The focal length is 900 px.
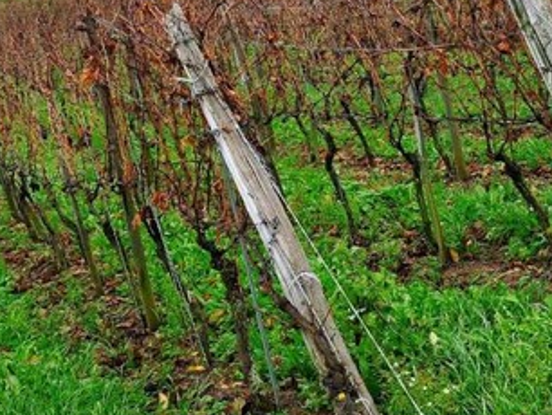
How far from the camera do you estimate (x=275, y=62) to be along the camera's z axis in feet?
37.4

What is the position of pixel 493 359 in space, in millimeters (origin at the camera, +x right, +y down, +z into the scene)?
(1086, 762, 4503)

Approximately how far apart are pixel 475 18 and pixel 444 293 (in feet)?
9.23

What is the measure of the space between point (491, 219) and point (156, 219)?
267 cm

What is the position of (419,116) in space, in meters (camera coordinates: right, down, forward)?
(1.13, -0.71, 7.02)

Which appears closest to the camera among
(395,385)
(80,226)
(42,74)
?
(395,385)

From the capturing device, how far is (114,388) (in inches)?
226

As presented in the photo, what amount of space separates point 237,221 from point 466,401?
5.48 ft

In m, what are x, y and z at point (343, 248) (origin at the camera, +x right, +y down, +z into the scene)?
(0.56, 0.33, 7.47)

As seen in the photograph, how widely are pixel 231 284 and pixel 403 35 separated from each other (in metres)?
3.77

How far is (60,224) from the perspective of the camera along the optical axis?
458 inches

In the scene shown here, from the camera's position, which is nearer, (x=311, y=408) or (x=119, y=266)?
(x=311, y=408)

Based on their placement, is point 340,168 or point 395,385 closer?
point 395,385

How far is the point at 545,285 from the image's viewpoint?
5.75 metres

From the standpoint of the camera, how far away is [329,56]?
1327cm

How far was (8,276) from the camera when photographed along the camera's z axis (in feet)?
31.1

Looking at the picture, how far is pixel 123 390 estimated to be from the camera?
5800 mm

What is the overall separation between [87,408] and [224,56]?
28.5 ft

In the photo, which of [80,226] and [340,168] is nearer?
[80,226]

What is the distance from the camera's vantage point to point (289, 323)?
5.99m

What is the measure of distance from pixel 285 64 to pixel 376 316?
7.09 m

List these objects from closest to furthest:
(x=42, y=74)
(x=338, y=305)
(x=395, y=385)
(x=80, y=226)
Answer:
(x=395, y=385) → (x=338, y=305) → (x=80, y=226) → (x=42, y=74)

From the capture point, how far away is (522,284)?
19.4ft
